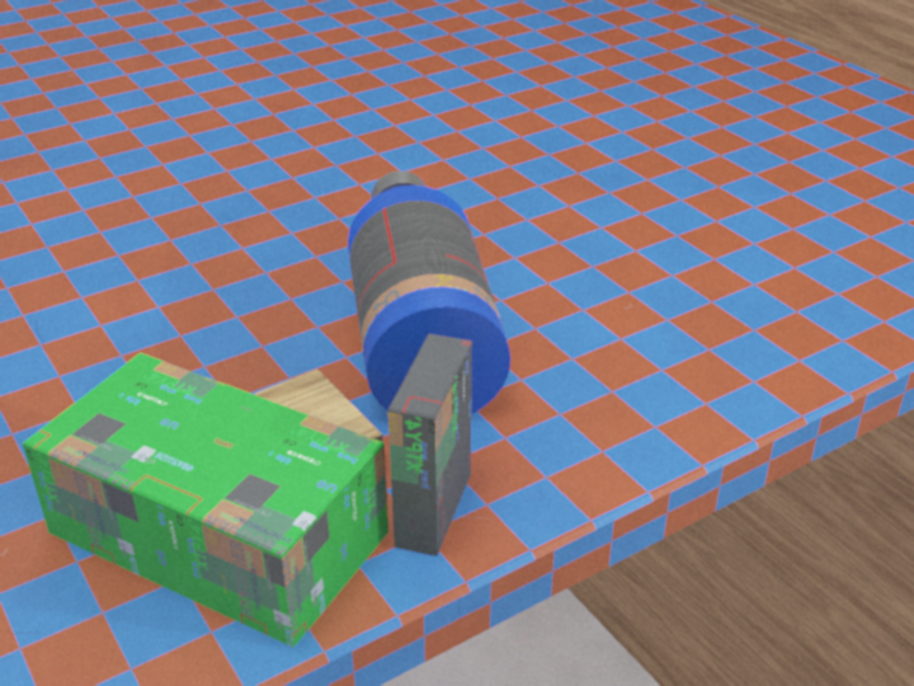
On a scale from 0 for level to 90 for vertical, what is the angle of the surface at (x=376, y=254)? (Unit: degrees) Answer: 42°.
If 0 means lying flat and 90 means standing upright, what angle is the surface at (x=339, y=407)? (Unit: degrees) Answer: 0°.
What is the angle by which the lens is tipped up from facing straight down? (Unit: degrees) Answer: 54°.
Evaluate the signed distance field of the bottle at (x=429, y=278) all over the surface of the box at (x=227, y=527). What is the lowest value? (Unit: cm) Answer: 5 centimetres.
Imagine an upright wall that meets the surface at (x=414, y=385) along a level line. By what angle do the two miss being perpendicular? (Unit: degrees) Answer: 0°.
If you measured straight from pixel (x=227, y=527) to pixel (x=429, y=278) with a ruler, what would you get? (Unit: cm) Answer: 15 centimetres.
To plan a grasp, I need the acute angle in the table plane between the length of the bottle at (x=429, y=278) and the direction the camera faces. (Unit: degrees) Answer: 9°.
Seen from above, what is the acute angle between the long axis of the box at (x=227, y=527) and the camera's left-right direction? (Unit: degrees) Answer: 29°.
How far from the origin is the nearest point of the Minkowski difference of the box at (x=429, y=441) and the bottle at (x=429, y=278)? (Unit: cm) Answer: 3 centimetres.
